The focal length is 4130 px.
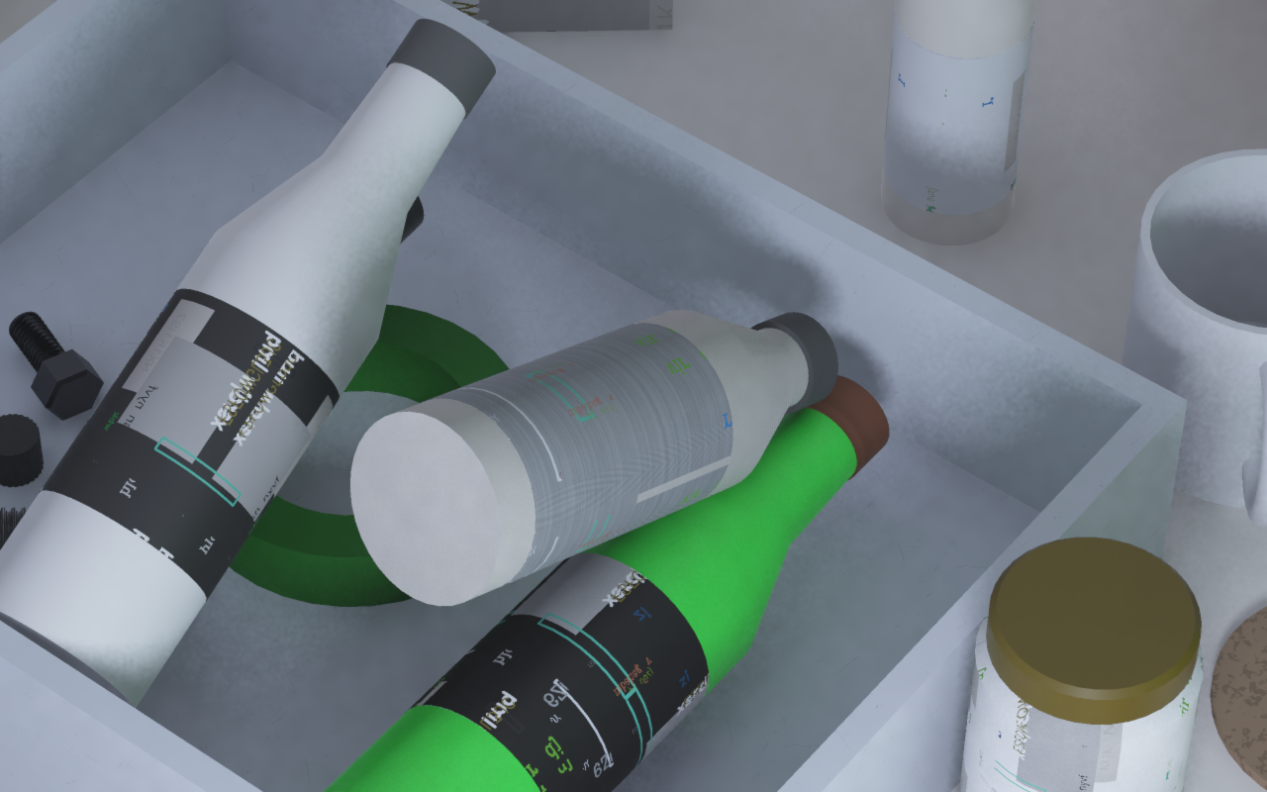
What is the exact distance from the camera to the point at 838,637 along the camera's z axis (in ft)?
4.269

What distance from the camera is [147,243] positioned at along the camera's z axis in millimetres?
1418

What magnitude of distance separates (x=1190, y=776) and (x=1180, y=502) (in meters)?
0.113

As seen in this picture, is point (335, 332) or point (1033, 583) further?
point (335, 332)

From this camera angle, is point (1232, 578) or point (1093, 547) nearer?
point (1093, 547)

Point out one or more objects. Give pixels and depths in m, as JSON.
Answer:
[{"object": "bottle", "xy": [577, 447], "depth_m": 1.184}]

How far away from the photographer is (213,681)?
1.286 metres

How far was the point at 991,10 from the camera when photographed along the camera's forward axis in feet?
4.426

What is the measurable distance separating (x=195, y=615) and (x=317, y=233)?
0.398 feet

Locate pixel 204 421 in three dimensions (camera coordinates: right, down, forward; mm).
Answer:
(-128, 8, 1231)

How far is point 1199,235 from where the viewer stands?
1.361 metres

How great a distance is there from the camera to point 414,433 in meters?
1.170

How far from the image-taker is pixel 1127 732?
1154mm

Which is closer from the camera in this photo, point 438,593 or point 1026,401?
point 438,593

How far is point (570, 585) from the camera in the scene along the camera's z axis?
4.064 feet

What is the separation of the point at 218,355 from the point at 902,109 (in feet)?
0.913

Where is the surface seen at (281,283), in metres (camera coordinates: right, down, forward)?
(-0.106, -0.034, 1.244)

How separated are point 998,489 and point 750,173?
5.14 inches
